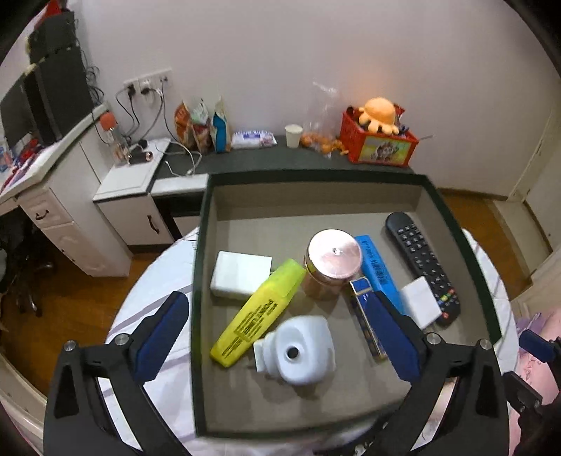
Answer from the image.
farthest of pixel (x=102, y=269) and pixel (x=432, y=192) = pixel (x=102, y=269)
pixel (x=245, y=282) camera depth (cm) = 17.8
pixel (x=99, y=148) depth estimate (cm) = 67.9
